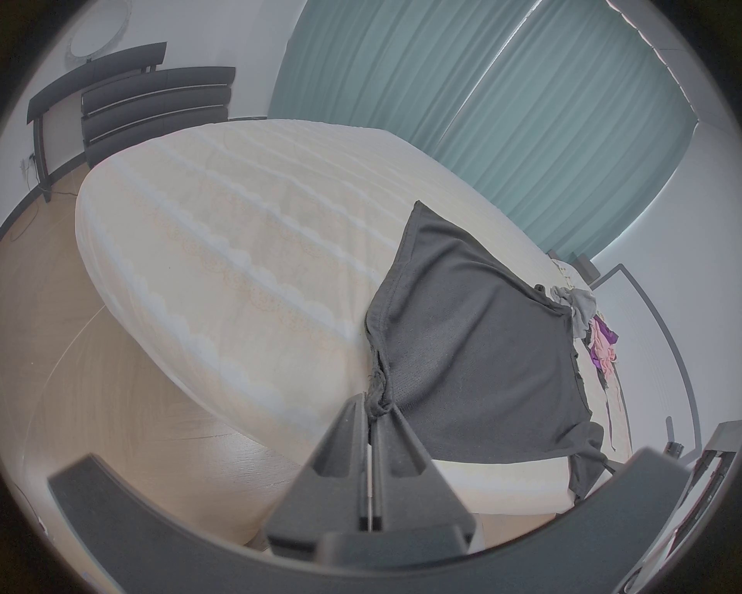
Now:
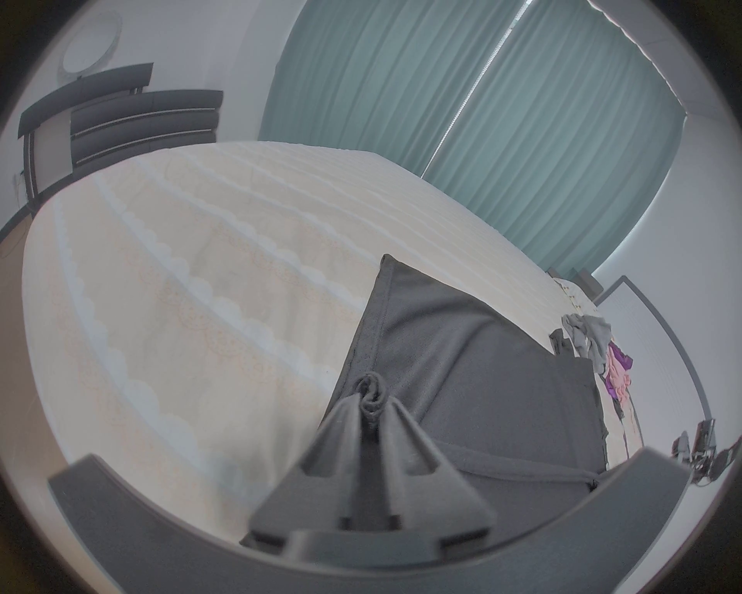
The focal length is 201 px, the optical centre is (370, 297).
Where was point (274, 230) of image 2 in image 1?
[327, 192]
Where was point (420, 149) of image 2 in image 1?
[430, 129]
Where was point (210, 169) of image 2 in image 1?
[261, 143]
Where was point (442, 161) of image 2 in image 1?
[451, 141]
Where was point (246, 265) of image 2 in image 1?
[316, 211]
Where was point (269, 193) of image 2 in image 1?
[314, 165]
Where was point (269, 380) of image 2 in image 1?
[344, 271]
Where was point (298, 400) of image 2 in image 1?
[360, 283]
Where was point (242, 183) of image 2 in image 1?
[292, 157]
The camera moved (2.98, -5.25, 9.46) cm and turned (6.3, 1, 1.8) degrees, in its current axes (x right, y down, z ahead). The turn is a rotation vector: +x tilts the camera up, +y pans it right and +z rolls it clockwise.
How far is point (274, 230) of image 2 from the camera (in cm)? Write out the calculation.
Same point in image 1: (327, 192)
Lens distortion: too large to triangulate
Depth by eye ≈ 20.0 cm
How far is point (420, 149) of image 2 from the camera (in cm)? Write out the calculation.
Same point in image 1: (430, 129)
Lens distortion: too large to triangulate
Depth by eye ≈ 127.3 cm
